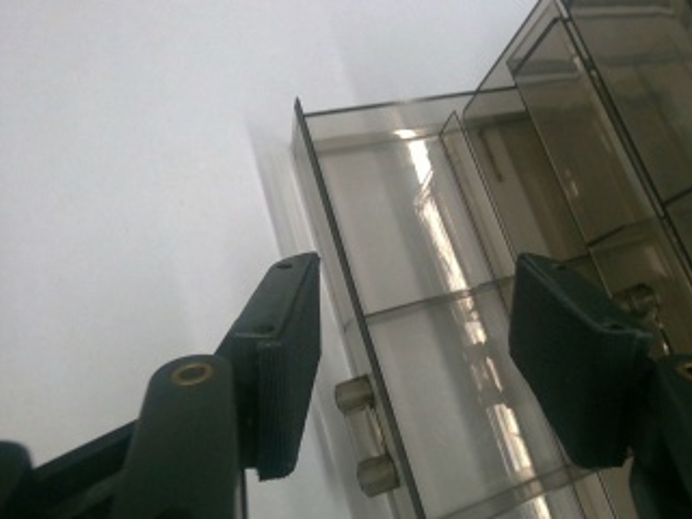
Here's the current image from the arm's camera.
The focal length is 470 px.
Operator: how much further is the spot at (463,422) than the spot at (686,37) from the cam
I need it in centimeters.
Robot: 5.5
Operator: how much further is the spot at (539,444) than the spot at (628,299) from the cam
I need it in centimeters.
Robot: 3.5
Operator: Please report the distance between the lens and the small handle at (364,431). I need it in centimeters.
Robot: 16.3
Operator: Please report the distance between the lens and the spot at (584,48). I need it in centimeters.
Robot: 14.6
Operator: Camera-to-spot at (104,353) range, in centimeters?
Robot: 15.6
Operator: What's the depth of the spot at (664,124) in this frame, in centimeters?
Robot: 12.6
